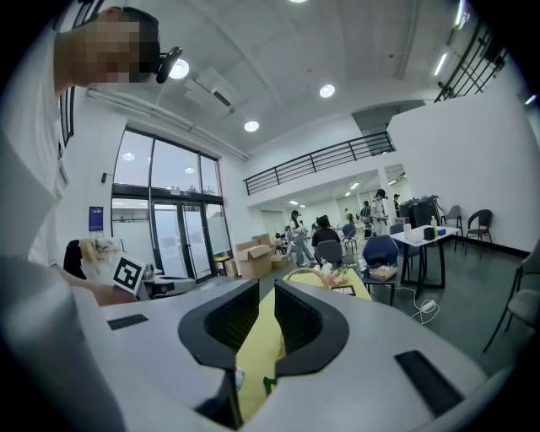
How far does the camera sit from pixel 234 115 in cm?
366.8

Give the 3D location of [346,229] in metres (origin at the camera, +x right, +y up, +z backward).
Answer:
(2.259, -0.354, -3.314)

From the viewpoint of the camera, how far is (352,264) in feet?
8.20

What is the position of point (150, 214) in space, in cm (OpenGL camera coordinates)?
(-276.4, 6.8, -241.2)

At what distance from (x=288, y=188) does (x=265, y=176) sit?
120.3cm

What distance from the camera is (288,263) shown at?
3.78 m

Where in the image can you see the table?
[257, 354]

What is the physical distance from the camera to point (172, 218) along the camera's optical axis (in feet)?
9.64

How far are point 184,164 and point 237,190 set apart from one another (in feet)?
7.13

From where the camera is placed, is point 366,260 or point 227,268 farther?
point 227,268

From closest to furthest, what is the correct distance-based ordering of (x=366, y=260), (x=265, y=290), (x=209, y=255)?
(x=366, y=260)
(x=265, y=290)
(x=209, y=255)

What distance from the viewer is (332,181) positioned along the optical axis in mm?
4024

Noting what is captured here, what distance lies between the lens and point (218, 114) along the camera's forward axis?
344.1 centimetres

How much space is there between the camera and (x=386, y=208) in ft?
11.33

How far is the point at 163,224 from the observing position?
2.70 m

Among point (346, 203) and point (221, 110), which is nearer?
point (221, 110)

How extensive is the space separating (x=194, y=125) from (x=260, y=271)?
4.65 meters

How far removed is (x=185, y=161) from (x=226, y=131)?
2.03m
